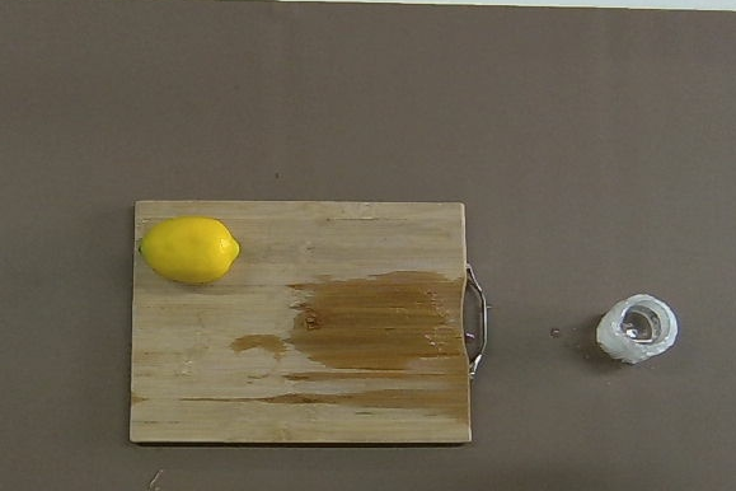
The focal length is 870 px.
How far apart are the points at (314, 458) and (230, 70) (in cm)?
41.7
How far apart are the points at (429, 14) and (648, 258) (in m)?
0.345
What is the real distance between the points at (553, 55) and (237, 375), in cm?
48.1
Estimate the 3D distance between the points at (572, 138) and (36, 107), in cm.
56.6
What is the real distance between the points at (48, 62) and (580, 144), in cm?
56.8
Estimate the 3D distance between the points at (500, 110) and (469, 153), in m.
0.062
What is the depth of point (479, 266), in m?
0.892
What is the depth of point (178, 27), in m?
0.928
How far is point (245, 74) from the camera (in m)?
0.923
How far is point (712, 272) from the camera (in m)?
0.895
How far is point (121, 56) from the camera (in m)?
0.924
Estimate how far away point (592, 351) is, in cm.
88.3
